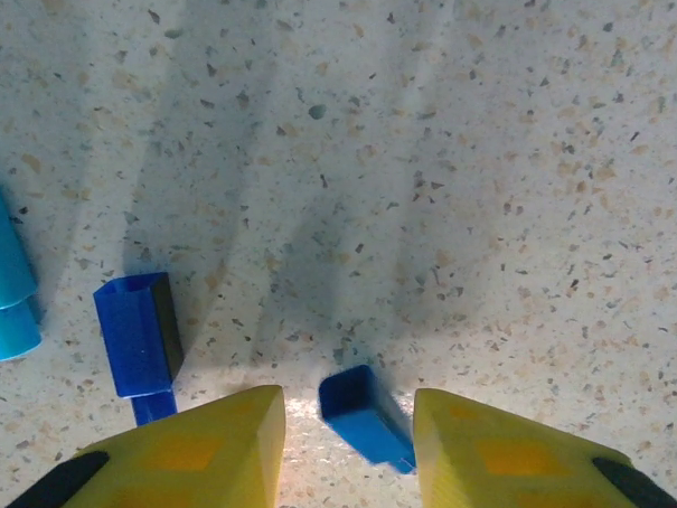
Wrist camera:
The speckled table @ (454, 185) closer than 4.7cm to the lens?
No
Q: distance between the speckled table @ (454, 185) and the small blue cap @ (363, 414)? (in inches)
Roughly 2.2in
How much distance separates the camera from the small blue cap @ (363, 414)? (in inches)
Roughly 3.8in
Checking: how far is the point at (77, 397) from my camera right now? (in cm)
Roughly 10.2cm
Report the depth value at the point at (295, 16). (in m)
Roughly 0.087m
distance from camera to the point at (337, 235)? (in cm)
Roughly 10.0cm
